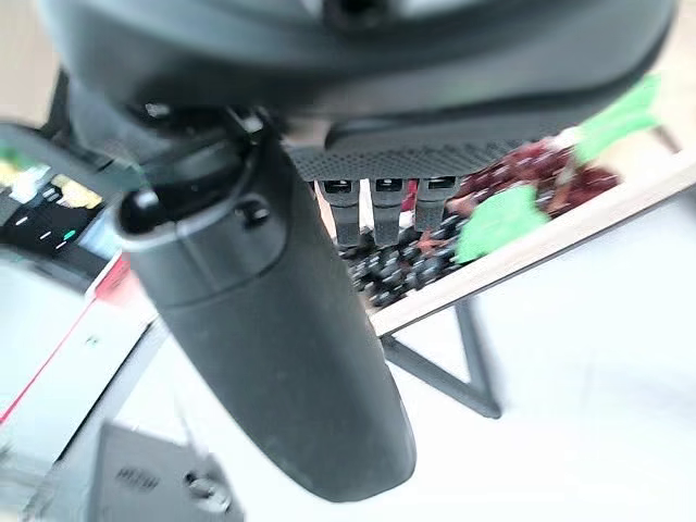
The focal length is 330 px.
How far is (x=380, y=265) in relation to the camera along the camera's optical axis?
0.982ft

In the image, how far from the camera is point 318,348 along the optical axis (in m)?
0.063

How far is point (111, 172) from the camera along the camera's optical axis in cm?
27.4

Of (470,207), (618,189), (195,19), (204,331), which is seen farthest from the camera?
(470,207)

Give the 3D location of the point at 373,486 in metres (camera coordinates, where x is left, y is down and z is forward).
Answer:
(-0.007, 0.055, 0.084)

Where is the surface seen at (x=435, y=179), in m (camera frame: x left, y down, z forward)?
(-0.038, -0.039, 0.140)

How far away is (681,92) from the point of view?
206 millimetres

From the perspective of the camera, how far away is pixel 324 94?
4.6 cm

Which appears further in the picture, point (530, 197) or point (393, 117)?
point (530, 197)

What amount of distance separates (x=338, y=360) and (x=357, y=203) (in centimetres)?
10.2

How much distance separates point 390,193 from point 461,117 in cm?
9.5

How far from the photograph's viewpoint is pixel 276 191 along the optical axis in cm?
5.3

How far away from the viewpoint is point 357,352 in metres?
0.069

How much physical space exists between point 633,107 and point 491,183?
97 mm

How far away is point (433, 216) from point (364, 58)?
0.419 ft

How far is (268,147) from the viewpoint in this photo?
0.174 feet

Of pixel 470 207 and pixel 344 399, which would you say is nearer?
pixel 344 399

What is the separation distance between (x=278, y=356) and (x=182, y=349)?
18 millimetres

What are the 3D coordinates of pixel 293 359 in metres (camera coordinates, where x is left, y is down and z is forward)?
(0.010, 0.017, 0.063)

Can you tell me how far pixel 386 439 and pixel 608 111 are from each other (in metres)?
0.268

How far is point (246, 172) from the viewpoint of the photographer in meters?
0.050

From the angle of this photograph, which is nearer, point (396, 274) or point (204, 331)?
point (204, 331)

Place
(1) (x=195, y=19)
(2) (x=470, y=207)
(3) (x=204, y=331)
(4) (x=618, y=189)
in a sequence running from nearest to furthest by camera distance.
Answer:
(1) (x=195, y=19)
(3) (x=204, y=331)
(4) (x=618, y=189)
(2) (x=470, y=207)
